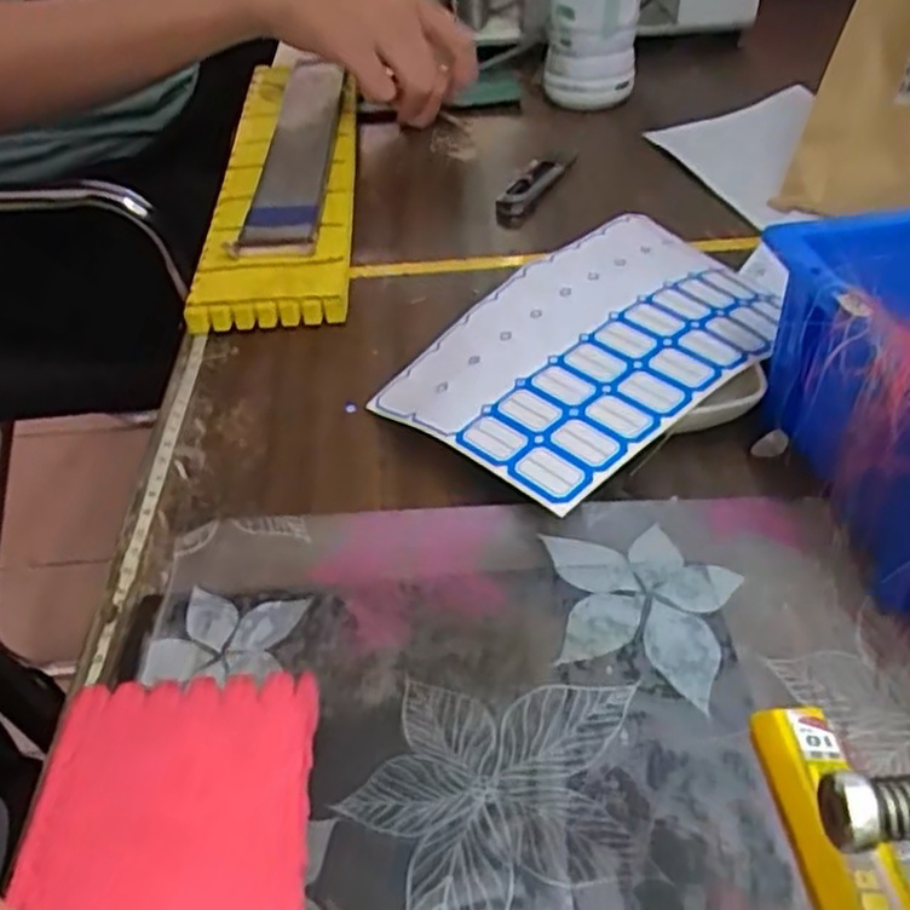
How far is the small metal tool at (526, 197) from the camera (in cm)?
53.7
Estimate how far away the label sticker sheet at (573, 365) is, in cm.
39.1
